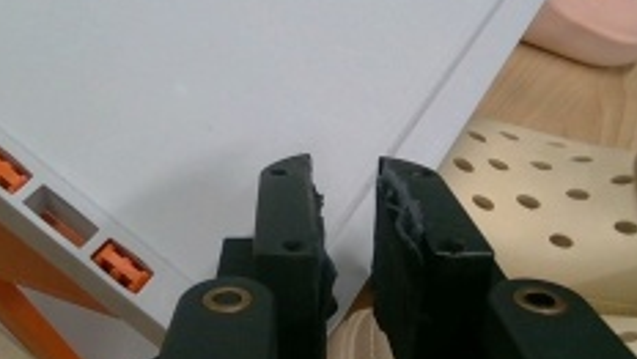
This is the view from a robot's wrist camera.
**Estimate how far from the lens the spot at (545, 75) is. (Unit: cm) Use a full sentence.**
In camera coordinates, the spot at (545, 75) has a depth of 42.5 centimetres.

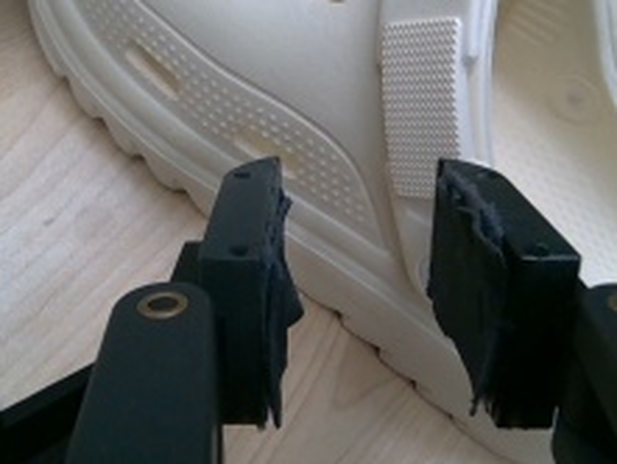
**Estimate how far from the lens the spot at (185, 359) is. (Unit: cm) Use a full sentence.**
In camera coordinates, the spot at (185, 359) has a depth of 6.5 centimetres.

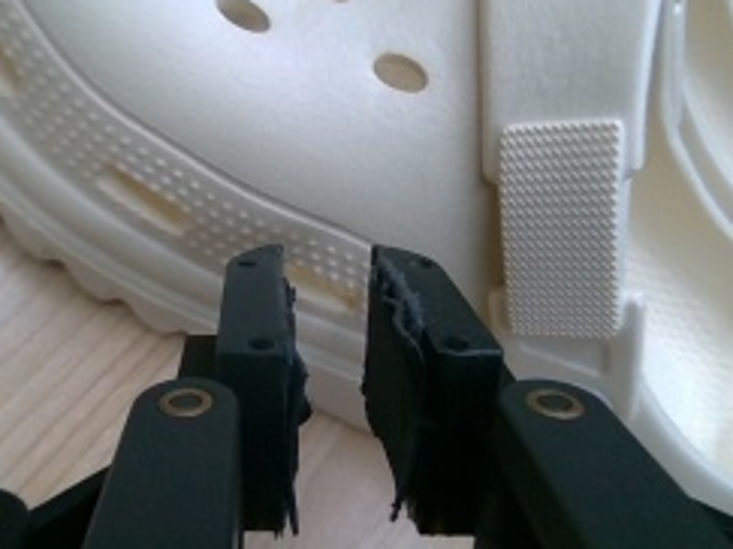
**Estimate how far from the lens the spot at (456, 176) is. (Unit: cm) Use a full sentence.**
In camera coordinates, the spot at (456, 176) has a depth of 10.6 centimetres.

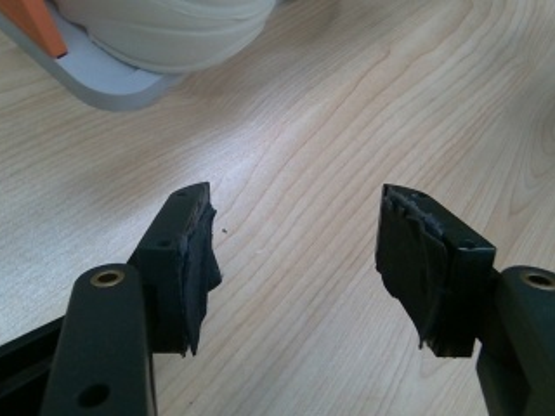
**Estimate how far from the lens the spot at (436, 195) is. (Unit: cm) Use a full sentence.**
In camera coordinates, the spot at (436, 195) has a depth of 22.1 centimetres.

